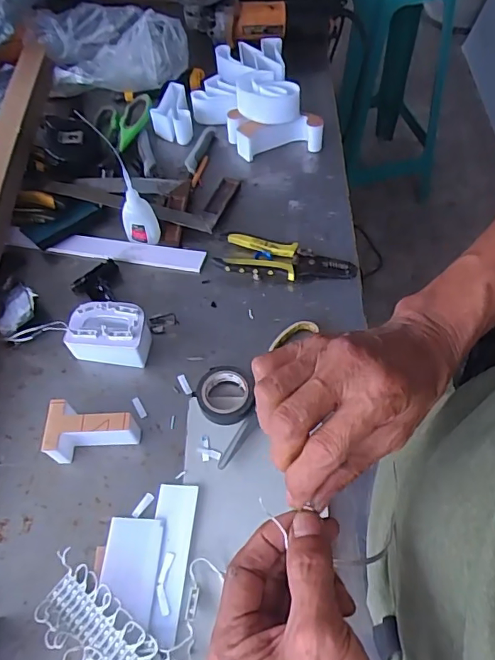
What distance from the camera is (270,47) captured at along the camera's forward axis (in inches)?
31.99

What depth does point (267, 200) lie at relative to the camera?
0.69m

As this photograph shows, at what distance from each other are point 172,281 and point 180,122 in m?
0.27

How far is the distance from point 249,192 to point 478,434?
1.645 ft

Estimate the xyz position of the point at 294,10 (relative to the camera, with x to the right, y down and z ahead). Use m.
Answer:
(0.081, -0.552, 0.856)

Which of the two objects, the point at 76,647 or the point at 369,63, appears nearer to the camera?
the point at 76,647

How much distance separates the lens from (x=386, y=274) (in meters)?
1.56

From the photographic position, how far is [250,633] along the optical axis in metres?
0.25

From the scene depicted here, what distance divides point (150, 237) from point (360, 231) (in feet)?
3.73

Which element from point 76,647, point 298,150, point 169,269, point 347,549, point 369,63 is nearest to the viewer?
point 76,647

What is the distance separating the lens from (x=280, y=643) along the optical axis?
24.4cm

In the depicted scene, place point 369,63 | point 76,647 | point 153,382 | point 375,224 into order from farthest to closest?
point 375,224 → point 369,63 → point 153,382 → point 76,647

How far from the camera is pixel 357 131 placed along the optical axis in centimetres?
181.7

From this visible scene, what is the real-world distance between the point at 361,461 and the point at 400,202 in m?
1.55

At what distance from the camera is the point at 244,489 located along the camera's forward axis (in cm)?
47.7

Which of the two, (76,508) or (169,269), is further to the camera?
(169,269)

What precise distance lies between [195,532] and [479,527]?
280mm

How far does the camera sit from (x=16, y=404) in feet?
1.78

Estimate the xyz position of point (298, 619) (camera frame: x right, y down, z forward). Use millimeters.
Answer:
(25, 138, 237)

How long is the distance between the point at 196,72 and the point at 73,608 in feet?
2.51

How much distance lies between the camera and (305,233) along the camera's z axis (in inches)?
25.52

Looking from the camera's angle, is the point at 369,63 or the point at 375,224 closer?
the point at 369,63

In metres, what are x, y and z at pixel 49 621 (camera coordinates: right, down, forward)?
(-0.166, 0.245, 0.417)
